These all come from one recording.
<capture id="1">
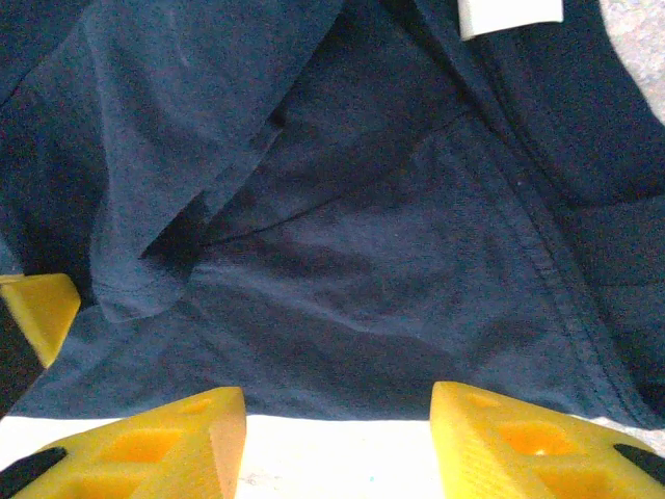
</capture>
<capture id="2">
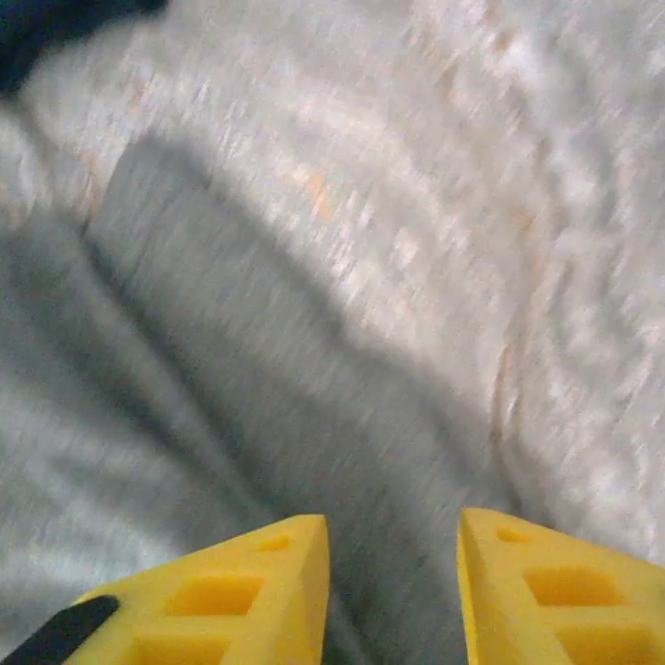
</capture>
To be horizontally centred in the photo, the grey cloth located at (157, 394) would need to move right.
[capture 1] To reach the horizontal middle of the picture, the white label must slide left.
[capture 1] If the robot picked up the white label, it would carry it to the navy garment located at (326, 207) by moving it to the left in the frame.
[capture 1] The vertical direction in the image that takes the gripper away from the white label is down.
